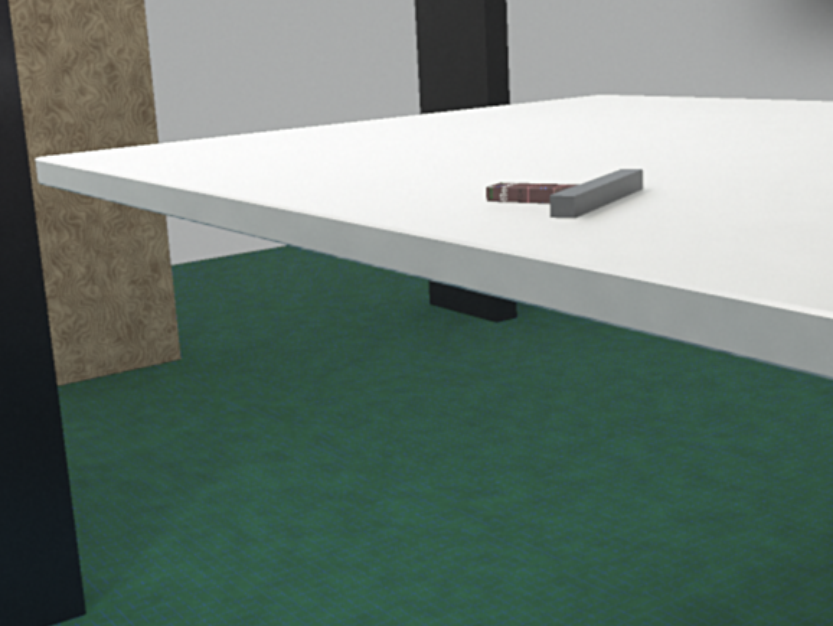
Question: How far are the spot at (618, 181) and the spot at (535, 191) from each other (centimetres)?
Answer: about 6 cm

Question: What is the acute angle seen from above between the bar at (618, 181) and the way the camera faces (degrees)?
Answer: about 30°

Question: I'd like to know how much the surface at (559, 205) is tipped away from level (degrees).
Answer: about 90°

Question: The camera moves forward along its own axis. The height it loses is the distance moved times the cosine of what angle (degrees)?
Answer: about 76°

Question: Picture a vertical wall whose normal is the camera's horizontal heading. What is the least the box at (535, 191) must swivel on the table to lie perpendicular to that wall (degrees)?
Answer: about 58°

